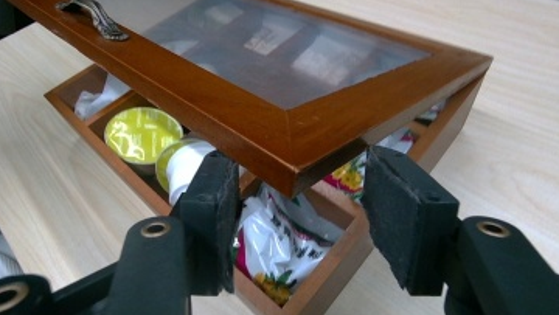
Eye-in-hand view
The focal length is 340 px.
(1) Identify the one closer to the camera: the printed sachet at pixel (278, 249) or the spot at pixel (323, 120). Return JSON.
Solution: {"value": "spot at pixel (323, 120)"}
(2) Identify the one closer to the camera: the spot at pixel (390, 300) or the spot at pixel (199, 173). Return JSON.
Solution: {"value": "spot at pixel (199, 173)"}
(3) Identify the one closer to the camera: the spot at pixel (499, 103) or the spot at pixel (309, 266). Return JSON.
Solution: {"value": "spot at pixel (309, 266)"}
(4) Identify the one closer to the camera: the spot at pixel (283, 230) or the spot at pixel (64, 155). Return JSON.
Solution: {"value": "spot at pixel (283, 230)"}
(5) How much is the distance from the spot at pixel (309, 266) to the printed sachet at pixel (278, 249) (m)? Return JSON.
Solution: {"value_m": 0.017}
